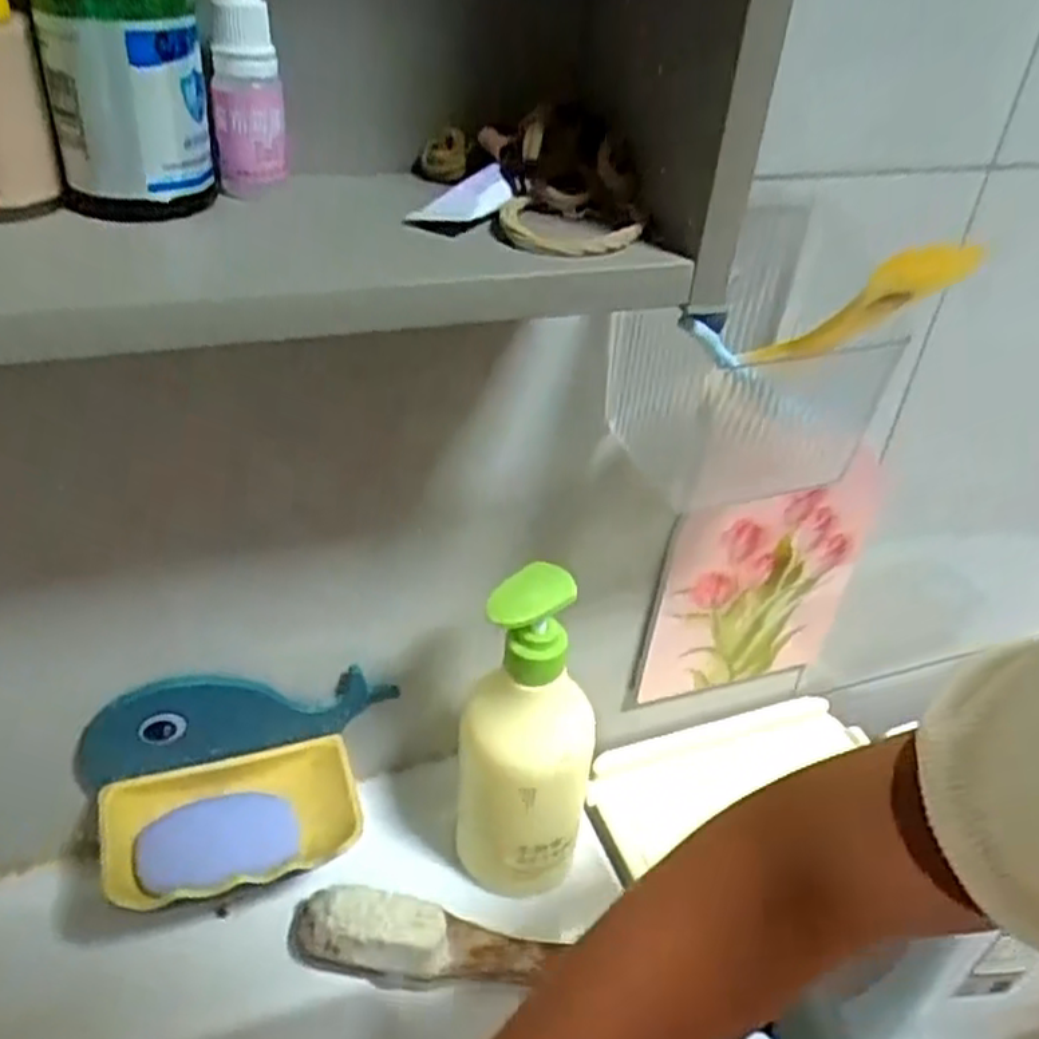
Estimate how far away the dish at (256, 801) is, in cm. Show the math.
Opposite edges: (74, 762), (399, 695)
Real size ~ 17.2 cm
Apparent size = sqrt((399 - 74)**2 + (762 - 695)**2) = 332 px
Focal length ~ 910 px
Distance = focal length * real size / apparent size = 910 * 17.2 / 332 = 47.1 cm
